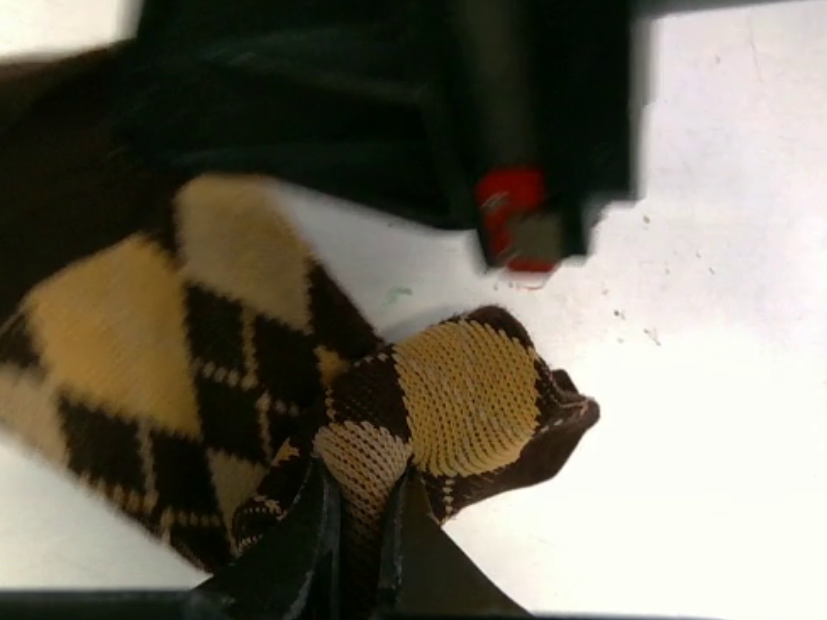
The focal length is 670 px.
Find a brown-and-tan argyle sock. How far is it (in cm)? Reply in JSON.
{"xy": [136, 315], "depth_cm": 13.3}
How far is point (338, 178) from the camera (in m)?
0.11
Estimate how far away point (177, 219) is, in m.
0.13
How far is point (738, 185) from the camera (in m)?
0.23
